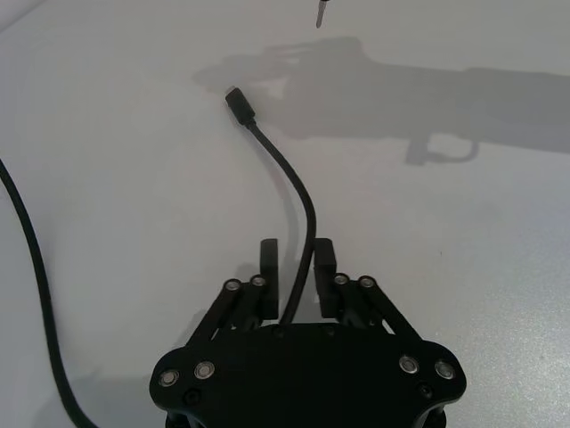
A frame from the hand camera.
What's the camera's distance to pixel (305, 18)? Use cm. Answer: approximately 30.9 cm
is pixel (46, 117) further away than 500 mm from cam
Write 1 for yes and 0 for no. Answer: 0
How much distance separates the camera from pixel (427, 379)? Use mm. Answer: approximately 96 mm
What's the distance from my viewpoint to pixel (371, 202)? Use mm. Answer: approximately 212 mm
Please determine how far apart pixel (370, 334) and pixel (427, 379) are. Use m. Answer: approximately 0.020 m
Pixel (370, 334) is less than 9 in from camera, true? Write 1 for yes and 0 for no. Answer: 1
